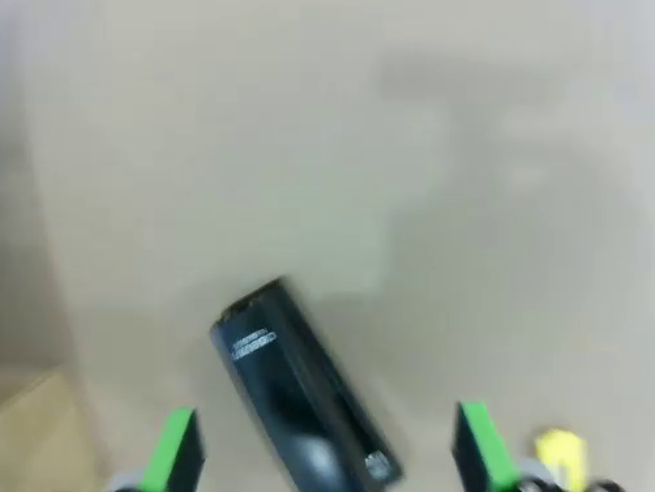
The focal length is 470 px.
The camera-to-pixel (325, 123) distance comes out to 0.19 meters.
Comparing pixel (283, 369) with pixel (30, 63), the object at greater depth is pixel (30, 63).
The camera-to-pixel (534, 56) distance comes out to 0.18 meters.
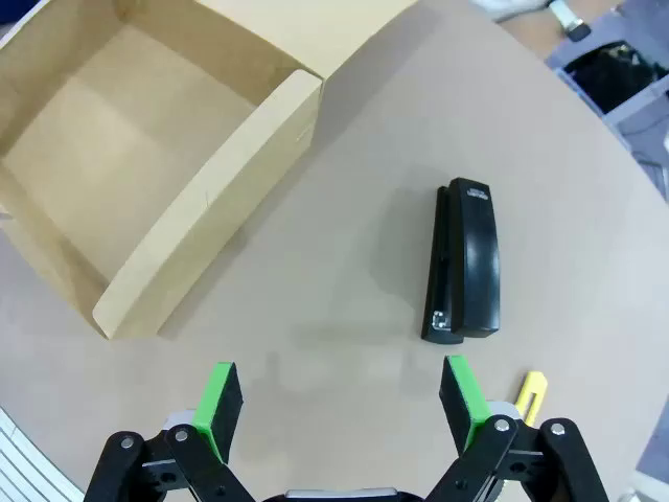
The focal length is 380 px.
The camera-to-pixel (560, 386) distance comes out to 0.28 meters.
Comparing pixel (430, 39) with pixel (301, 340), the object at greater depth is pixel (430, 39).
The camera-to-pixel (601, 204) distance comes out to 0.32 meters.
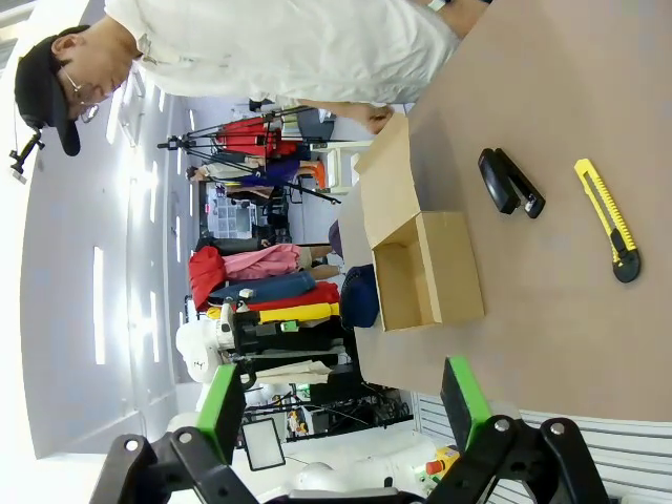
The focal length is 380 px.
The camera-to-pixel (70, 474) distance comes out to 1.46 meters.
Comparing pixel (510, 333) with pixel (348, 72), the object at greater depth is pixel (348, 72).
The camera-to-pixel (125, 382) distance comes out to 3.52 meters.
